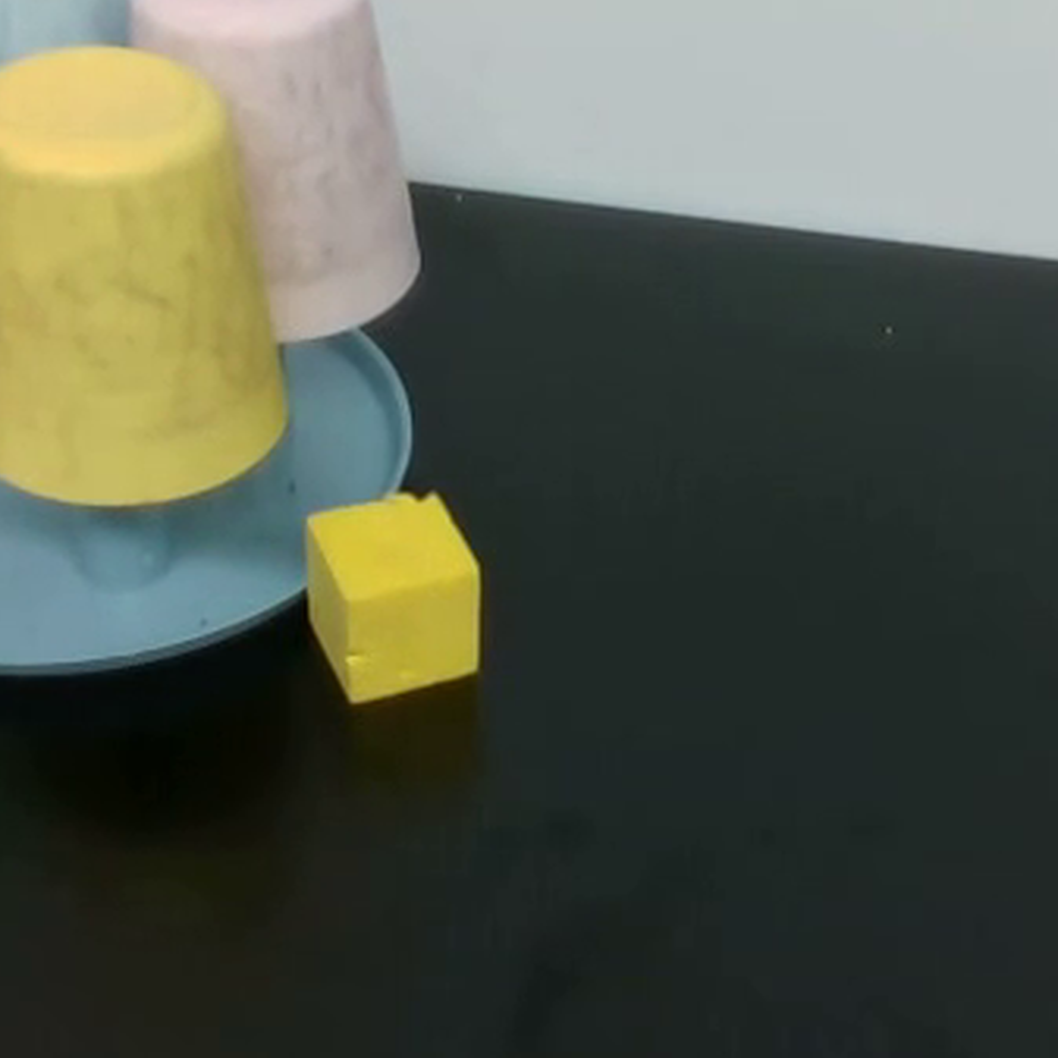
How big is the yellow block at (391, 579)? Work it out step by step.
Real span ~ 4.5 cm
Edges: (376, 504), (415, 688)
Span in pixels = sqrt((415 - 376)**2 + (688 - 504)**2) = 188 px
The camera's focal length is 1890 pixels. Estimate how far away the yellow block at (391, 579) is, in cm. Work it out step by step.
Distance from the camera = focal length * real span / span in pixels = 1890 * 4.5 / 188 = 45.2 cm
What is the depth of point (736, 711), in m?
0.449
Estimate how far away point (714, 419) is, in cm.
53.9
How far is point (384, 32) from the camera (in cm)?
62.3
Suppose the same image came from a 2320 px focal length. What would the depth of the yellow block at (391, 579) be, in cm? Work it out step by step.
Distance from the camera = focal length * real span / span in pixels = 2320 * 4.5 / 188 = 55.5 cm
